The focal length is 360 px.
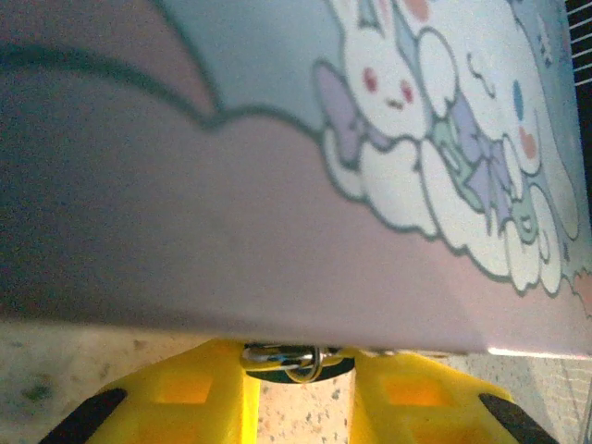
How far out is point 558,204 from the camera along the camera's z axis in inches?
3.15

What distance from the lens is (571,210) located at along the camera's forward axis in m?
0.09

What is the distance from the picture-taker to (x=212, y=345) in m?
0.08

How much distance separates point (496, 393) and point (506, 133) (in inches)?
1.77

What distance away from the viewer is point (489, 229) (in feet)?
0.16

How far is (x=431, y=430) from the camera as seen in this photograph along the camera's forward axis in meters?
0.06

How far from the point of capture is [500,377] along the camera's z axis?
0.788 ft

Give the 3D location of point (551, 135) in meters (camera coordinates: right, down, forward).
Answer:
(0.060, -0.020, 0.084)

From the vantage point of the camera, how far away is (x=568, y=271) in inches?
3.15

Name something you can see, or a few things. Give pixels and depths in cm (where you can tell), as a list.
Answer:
- padlock (291, 359): 7.4 cm
- cartoon-printed tin box (305, 185)

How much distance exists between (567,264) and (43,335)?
0.12 metres

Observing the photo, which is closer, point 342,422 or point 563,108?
point 563,108

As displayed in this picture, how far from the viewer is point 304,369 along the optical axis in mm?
79

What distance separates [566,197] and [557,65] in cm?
3.9

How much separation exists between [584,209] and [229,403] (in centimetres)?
10.8

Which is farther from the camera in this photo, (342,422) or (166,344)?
(342,422)

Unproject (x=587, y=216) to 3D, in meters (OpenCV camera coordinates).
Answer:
(0.086, -0.001, 0.105)

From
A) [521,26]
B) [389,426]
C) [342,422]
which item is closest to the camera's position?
[389,426]
